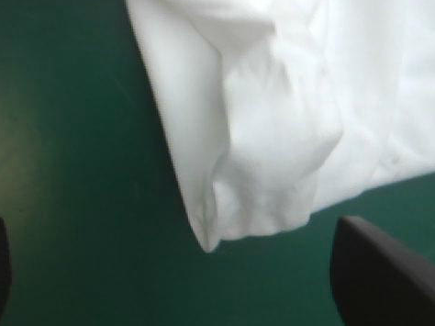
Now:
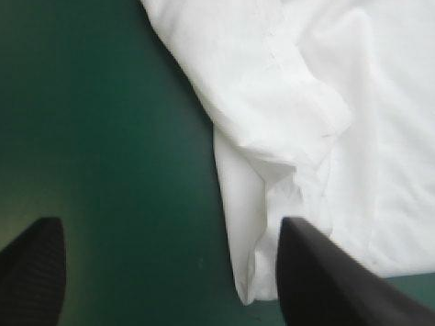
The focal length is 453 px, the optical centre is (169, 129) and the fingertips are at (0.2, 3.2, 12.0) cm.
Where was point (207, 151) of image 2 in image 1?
[117, 7]
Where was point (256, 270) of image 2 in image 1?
[218, 209]
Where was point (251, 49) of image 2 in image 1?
out of view
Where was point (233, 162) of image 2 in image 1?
[161, 22]
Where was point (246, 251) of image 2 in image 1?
[200, 174]
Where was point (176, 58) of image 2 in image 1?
out of view
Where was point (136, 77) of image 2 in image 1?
out of view
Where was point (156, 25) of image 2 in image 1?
out of view
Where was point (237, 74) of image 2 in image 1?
out of view
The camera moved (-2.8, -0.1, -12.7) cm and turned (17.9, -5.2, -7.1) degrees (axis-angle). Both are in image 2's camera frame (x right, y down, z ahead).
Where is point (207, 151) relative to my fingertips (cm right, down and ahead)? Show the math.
In image 1: (117, 7)
Lens distortion: small
Without the rotation = (117, 7) rotated by (-17.9, 5.2, 7.1) degrees = (166, 149)
Disparity in x = 166 − 207 = -41 px
Pixels from centre = 166 − 169 = -3 px
Depth = (focal length × move right − pixels from centre × move ahead) ÷ disparity = (453 × (-2.8) − (-3) × (-12.7)) ÷ (-41) = (-1268.4 − 38.1) ÷ (-41) = -1306.5 ÷ (-41) = 31.9 cm
Right of the camera = (x − centre x) × depth ÷ focal length = (207 − 169) × 31.9 ÷ 453 = 2.7 cm
Down from the camera = (y − centre y) × depth ÷ focal length = (151 − 129) × 31.9 ÷ 453 = 1.5 cm
From the fingertips = (right, down, depth) − fingertips = (2.7, 1.5, 31.9) − (0.2, 3.2, 12.0) = (2.5, -1.7, 19.9) cm
If I closed now, would that point be between the fingertips? no
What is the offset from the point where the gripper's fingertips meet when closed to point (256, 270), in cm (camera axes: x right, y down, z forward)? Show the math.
In image 1: (218, 209)
Lens distortion: small
Without the rotation = (218, 209) rotated by (-17.9, 5.2, 7.1) degrees = (247, 380)
Disparity in y = 380 − 270 = 110 px
Pixels from centre = 380 − 129 = 251 px
Depth = (focal length × move down − pixels from centre × move ahead) ÷ disparity = (453 × (-0.1) − 251 × (-12.7)) ÷ 110 = (-45.3 − (-3187.7)) ÷ 110 = 3142.4 ÷ 110 = 28.6 cm
Right of the camera = (x − centre x) × depth ÷ focal length = (256 − 169) × 28.6 ÷ 453 = 5.5 cm
Down from the camera = (y − centre y) × depth ÷ focal length = (270 − 129) × 28.6 ÷ 453 = 8.9 cm
From the fingertips = (right, down, depth) − fingertips = (5.5, 8.9, 28.6) − (0.2, 3.2, 12.0) = (5.3, 5.7, 16.6) cm
If I closed now, would that point be between the fingertips? no
